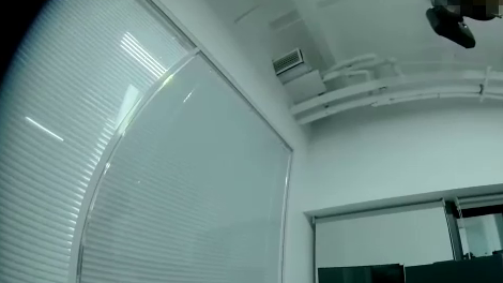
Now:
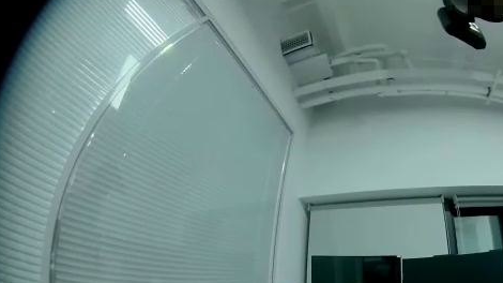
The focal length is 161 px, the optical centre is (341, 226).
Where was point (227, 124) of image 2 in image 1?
[229, 150]
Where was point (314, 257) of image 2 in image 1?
[320, 269]
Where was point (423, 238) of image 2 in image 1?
[428, 242]
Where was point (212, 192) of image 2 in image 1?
[220, 215]
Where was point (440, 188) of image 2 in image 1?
[441, 191]
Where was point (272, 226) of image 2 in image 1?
[279, 242]
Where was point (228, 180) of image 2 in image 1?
[234, 202]
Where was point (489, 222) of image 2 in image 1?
[494, 220]
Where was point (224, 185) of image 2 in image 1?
[231, 208]
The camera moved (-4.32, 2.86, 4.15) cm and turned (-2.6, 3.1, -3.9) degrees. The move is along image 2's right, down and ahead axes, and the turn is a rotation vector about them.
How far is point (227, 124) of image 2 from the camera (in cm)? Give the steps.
Match in image 1: (229, 150)
Lens distortion: too large to triangulate
Depth ≈ 72.3 cm
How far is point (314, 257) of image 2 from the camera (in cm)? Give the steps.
Match in image 1: (320, 269)
Lens distortion: small
With the camera's turn undone = (320, 269) rotated by (2.6, -3.1, 3.9) degrees = (309, 260)
Parallax in x = 309 - 314 = -5 px, too small to triangulate
Depth ≈ 112.4 cm
